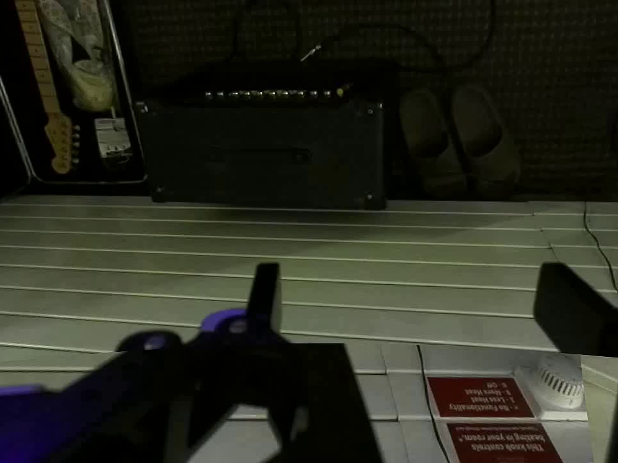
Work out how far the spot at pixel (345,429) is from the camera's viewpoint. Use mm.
In camera coordinates, the spot at pixel (345,429) has a depth of 82 millimeters.
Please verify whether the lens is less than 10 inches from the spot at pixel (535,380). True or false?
False.
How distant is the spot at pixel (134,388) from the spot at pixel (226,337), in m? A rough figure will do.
Going straight from the spot at pixel (226,337) to the spot at pixel (134,388) covers 0.03 meters.
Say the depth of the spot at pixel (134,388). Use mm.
The distance between the lens and the spot at pixel (134,388) is 94 millimeters.
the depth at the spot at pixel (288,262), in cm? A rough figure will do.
The estimated depth of the spot at pixel (288,262) from the camera is 69 centimeters.
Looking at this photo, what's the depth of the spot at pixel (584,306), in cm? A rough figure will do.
The camera is separated from the spot at pixel (584,306) by 13 centimeters.
